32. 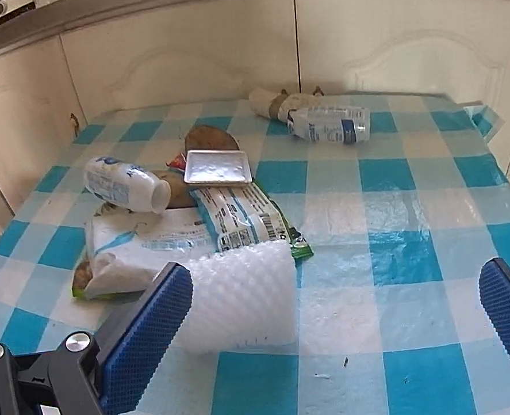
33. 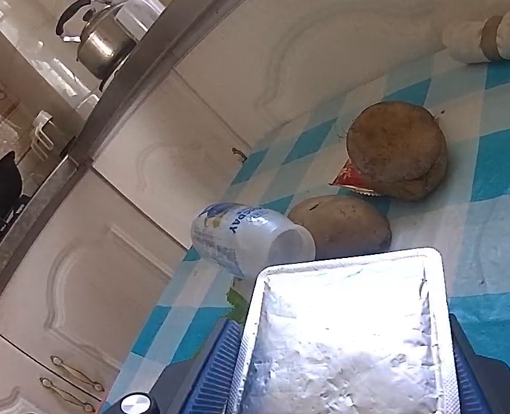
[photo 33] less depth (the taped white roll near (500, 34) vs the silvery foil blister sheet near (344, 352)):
silvery foil blister sheet
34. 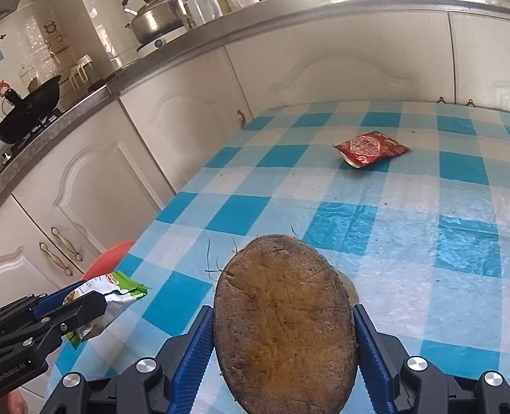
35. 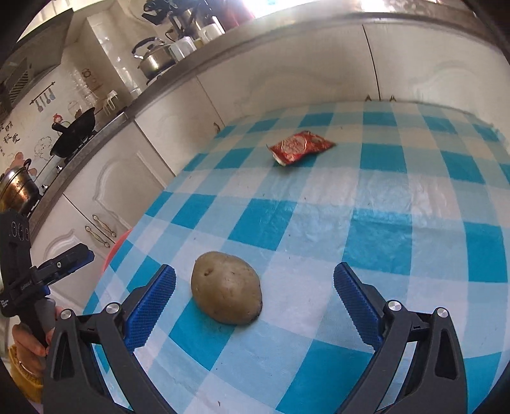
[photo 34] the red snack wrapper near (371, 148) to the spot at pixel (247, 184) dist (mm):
149
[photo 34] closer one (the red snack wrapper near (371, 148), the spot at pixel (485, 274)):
spot at pixel (485, 274)
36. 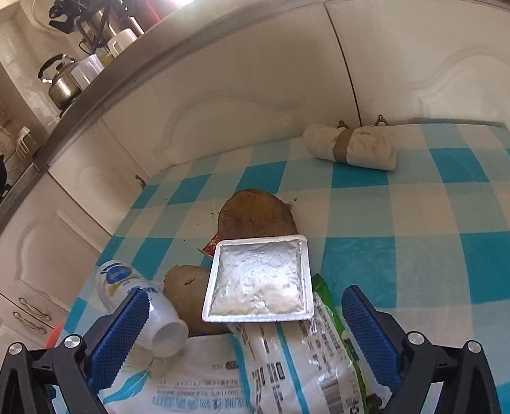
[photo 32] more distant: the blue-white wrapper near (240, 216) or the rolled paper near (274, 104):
rolled paper
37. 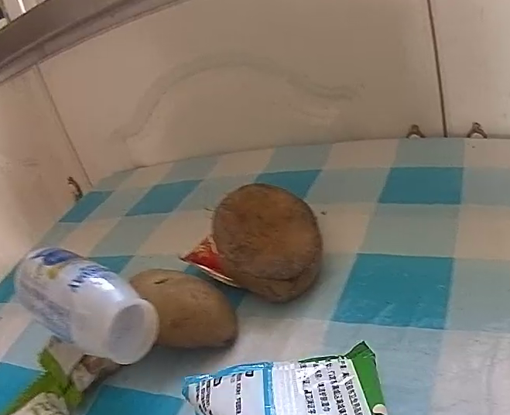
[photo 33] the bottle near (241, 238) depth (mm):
205
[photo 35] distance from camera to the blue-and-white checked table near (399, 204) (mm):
142
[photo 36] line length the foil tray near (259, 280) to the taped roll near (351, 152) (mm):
151
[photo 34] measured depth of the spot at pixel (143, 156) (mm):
822
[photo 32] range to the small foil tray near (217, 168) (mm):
341
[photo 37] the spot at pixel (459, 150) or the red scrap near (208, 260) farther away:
spot at pixel (459, 150)
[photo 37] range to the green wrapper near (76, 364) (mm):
228
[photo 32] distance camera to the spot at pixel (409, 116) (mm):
435
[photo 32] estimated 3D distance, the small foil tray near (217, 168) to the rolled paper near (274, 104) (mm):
161
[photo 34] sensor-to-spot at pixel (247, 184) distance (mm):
329
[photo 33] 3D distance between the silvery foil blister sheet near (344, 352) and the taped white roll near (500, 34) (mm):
259
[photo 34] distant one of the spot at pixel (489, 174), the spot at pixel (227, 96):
spot at pixel (227, 96)
